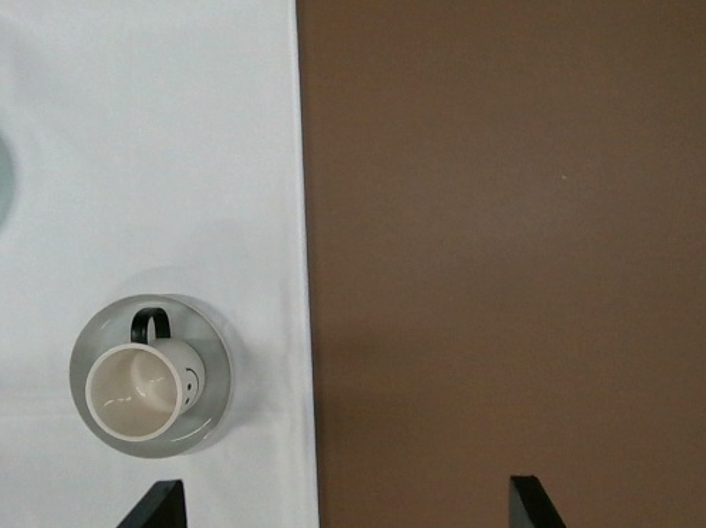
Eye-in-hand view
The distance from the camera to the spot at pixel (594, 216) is 23 in.
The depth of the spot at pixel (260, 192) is 24 in.
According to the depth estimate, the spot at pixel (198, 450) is 25 in from the camera.
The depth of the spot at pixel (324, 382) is 24 in.
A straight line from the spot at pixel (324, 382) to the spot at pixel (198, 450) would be 7 in long.
